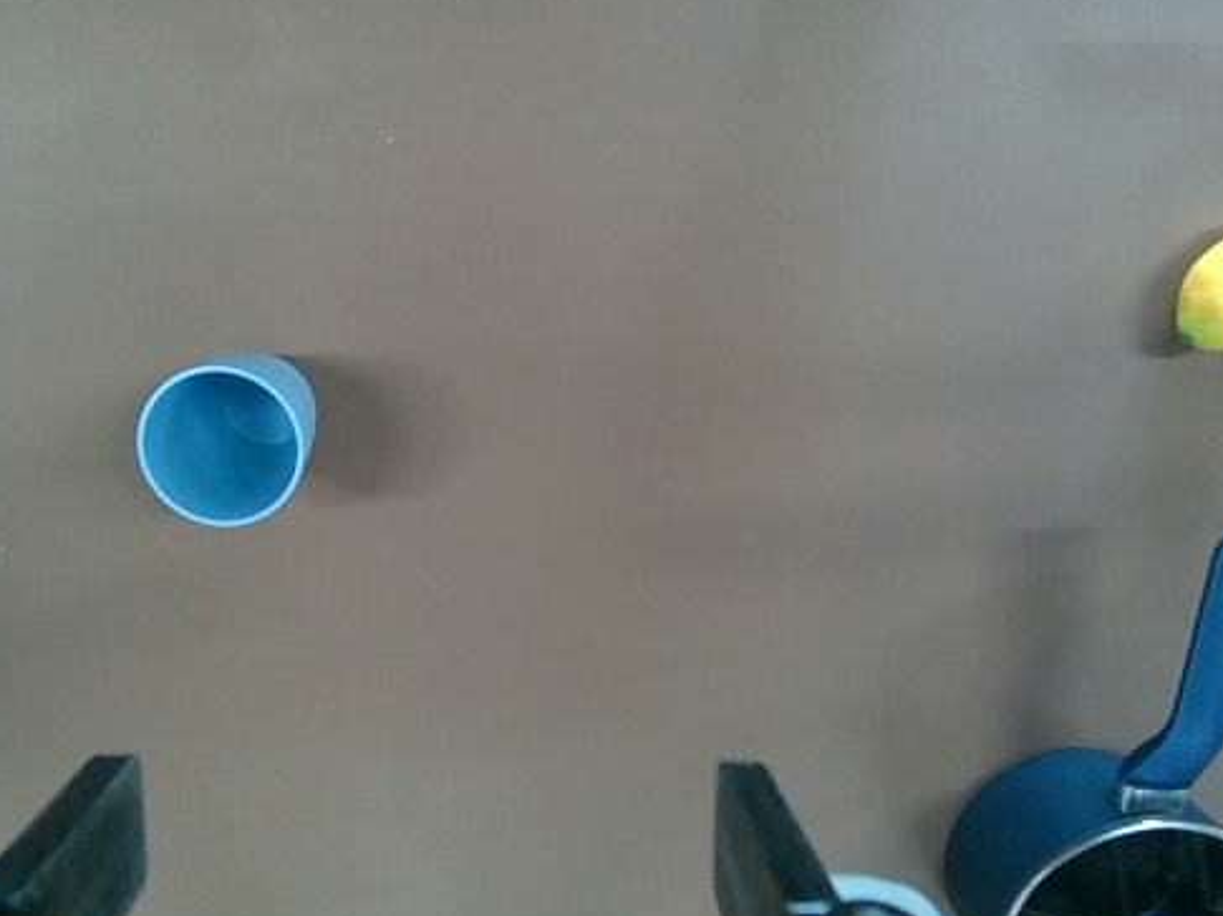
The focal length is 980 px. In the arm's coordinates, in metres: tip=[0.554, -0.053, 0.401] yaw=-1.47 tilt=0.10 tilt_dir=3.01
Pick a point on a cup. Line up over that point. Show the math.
Cup: at (225, 432)
Where the gripper would land: (492, 388)
Gap right in the picture ≈ -0.149 m
Gap up in the picture ≈ -0.020 m
Picture right, in the arm's axes = (cos(yaw), sin(yaw)) = (cos(-1.47), sin(-1.47)) = (0.101, -0.995)
Picture up, in the arm's axes = (-sin(yaw), cos(yaw)) = (0.995, 0.101)
Move = gap right × picture right + gap up × picture up = -0.149 × (0.101, -0.995) + (-0.020) × (0.995, 0.101) = (-0.035, 0.146) m
Target = tip + move = (0.554, -0.053) + (-0.035, 0.146) = (0.519, 0.093) m
Distance to move = √((-0.035)² + 0.146²) = 0.150 m
Already lined up (within 0.02 m)? 0.150 ≥ 0.02, so no
